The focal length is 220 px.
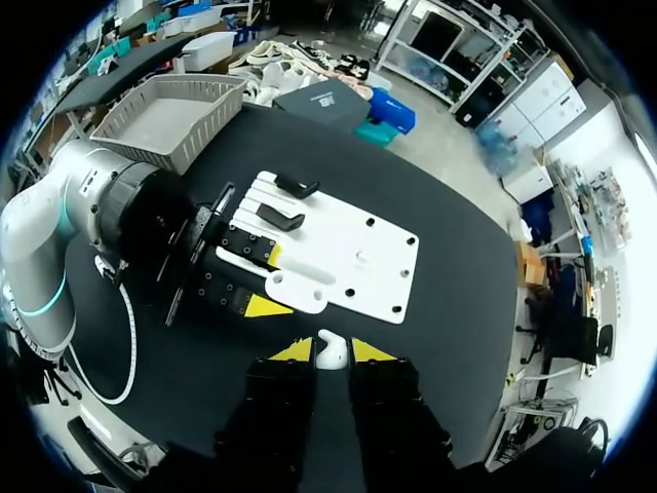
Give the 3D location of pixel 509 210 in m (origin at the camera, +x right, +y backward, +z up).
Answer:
(2.044, -1.850, 0.556)

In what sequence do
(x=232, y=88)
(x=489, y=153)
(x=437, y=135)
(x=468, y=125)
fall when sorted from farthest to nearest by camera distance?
(x=468, y=125), (x=489, y=153), (x=437, y=135), (x=232, y=88)

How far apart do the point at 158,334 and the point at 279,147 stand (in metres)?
0.379

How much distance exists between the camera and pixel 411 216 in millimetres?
389

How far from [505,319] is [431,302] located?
26.9 cm

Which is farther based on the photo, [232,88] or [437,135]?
[437,135]

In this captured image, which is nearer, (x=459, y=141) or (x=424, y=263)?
(x=424, y=263)

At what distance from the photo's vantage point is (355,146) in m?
0.407

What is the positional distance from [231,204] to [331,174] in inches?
7.12

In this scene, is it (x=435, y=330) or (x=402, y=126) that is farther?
(x=402, y=126)

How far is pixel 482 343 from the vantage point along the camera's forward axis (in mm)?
359

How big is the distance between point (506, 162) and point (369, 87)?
2.007 m

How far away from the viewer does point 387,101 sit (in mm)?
1034

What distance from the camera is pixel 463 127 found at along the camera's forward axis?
2.113 metres

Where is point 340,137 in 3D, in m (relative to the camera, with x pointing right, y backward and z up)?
(0.015, -0.404, 0.254)

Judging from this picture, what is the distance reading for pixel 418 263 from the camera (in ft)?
1.190

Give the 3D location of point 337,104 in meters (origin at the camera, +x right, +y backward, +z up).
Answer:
(0.014, -0.620, 0.538)

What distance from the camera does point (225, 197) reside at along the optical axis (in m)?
0.174

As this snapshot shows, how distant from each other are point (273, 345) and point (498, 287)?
1.667 ft

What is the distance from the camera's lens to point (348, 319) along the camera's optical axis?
0.305m

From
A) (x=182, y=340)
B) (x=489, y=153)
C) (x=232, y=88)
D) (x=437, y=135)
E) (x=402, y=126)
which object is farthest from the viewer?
(x=489, y=153)

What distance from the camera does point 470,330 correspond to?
1.174 ft

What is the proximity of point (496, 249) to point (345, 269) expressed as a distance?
42.9 cm
